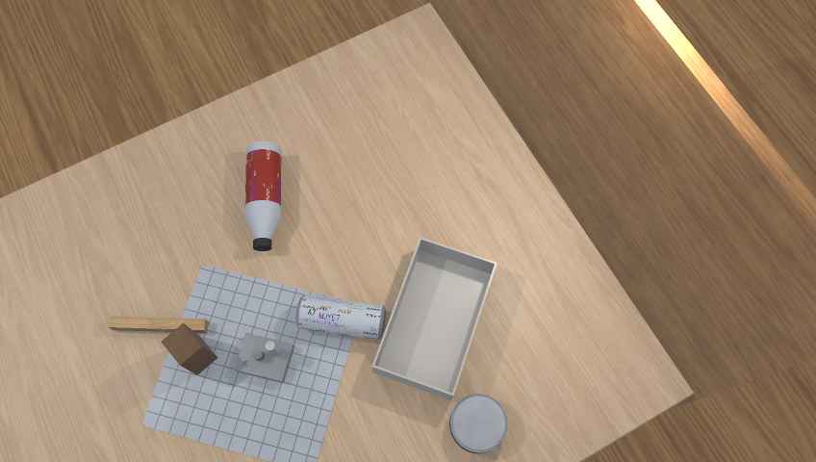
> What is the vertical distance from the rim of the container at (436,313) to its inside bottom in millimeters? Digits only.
54
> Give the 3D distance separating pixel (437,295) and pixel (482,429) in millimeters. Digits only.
223
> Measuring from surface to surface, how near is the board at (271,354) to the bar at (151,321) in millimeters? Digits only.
64
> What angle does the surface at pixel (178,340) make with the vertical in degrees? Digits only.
90
